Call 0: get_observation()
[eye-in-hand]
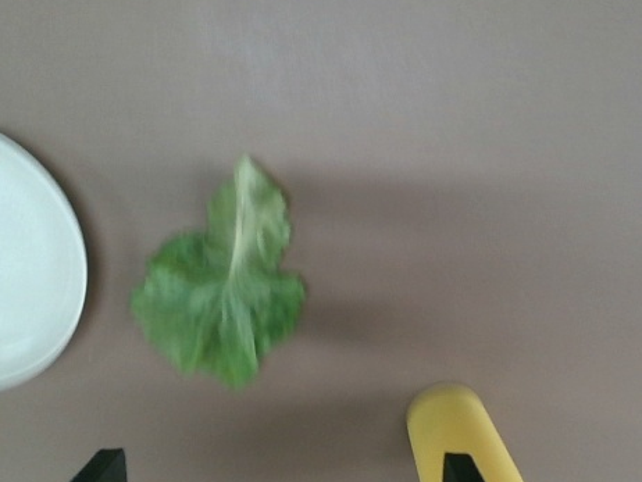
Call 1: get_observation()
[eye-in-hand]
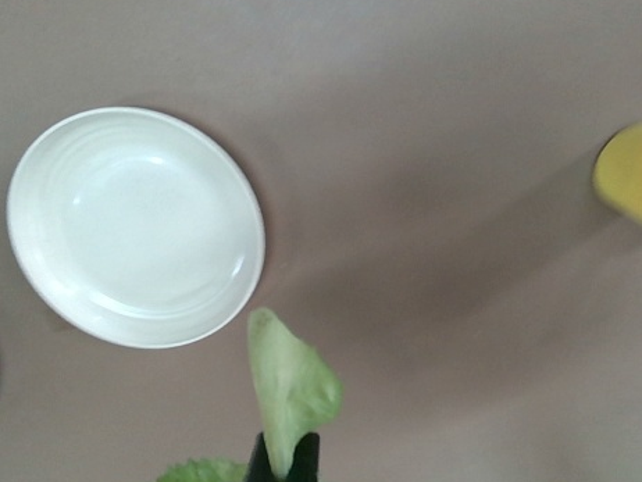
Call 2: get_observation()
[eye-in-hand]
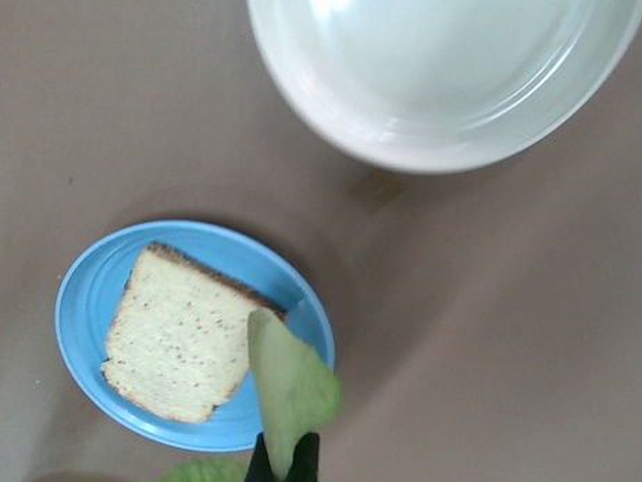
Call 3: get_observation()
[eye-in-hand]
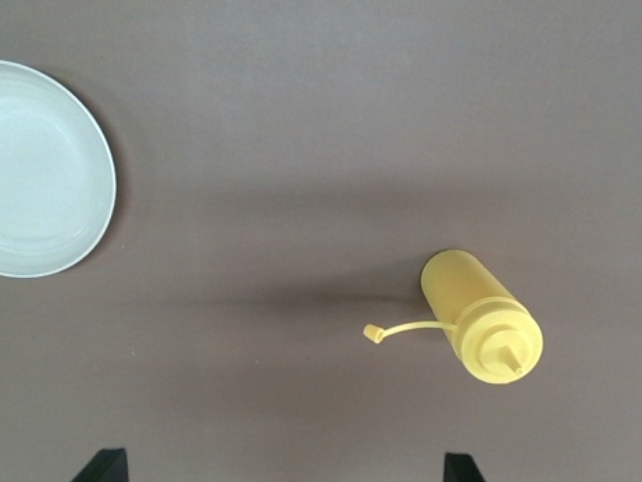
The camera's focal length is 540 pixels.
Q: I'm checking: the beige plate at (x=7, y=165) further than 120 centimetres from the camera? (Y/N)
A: N
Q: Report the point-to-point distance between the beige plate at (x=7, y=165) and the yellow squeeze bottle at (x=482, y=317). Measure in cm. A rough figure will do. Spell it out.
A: forty-five centimetres
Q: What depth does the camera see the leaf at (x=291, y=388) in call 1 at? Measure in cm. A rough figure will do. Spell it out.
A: fifteen centimetres
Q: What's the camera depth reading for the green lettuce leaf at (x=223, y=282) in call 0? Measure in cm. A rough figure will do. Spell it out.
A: forty centimetres
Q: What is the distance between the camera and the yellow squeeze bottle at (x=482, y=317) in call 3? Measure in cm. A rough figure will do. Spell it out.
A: thirty-nine centimetres
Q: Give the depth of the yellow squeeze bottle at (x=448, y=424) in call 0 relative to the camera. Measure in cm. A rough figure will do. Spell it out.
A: thirty-eight centimetres
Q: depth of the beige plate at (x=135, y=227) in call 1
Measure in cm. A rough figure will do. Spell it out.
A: forty-four centimetres
